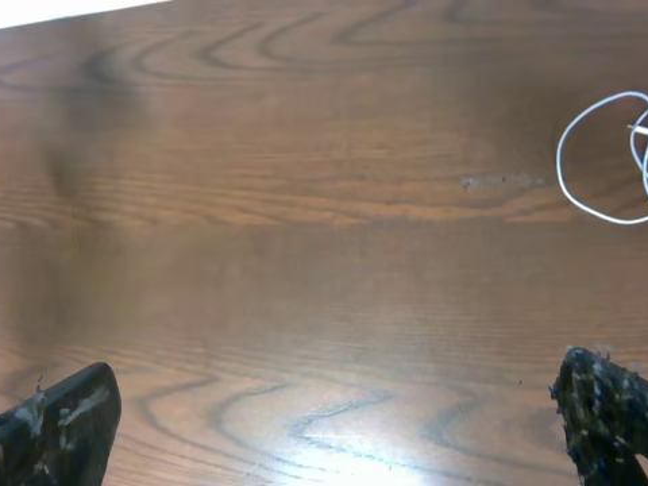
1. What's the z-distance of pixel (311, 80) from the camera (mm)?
roughly 554 millimetres
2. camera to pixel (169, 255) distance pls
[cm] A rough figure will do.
roughly 55 centimetres
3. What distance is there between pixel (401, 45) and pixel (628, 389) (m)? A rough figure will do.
roughly 0.54 metres
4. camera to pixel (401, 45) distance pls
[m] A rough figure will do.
roughly 0.53 metres
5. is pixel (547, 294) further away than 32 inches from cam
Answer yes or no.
no
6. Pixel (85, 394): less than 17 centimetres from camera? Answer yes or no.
yes
